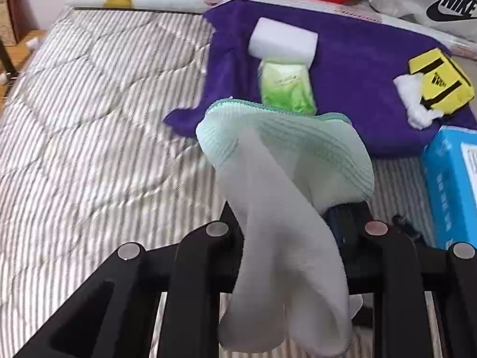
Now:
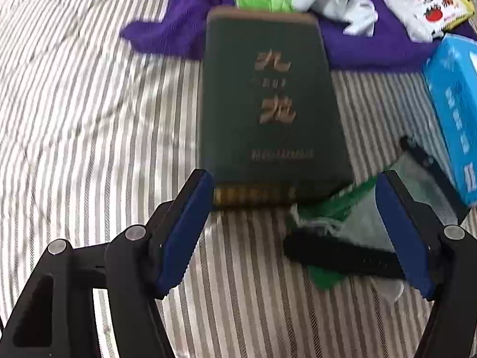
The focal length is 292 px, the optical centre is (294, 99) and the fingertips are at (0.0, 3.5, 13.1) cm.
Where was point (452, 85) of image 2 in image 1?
[443, 171]
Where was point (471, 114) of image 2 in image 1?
[455, 197]
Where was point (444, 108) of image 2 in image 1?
[435, 190]
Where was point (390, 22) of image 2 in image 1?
[395, 108]
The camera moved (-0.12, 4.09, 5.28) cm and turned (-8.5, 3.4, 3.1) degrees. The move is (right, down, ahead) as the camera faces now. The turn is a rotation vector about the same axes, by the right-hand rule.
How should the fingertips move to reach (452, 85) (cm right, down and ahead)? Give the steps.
In image 1: (443, 171)
Lens distortion: too large to triangulate
Depth ≈ 24.7 cm
Right of the camera ≈ 14.9 cm
Down from the camera ≈ -1.4 cm
From the fingertips = (right, down, depth) - fingertips = (14.9, -1.4, 24.7) - (0.0, 3.5, 13.1) = (14.9, -4.9, 11.6) cm
Would closing now pinch that exact spot? no
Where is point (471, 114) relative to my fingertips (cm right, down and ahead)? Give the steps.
In image 1: (455, 197)
Lens distortion: too large to triangulate
Depth ≈ 21.9 cm
Right of the camera ≈ 15.3 cm
Down from the camera ≈ 1.3 cm
From the fingertips = (right, down, depth) - fingertips = (15.3, 1.3, 21.9) - (0.0, 3.5, 13.1) = (15.3, -2.2, 8.8) cm
Would closing now pinch that exact spot? no
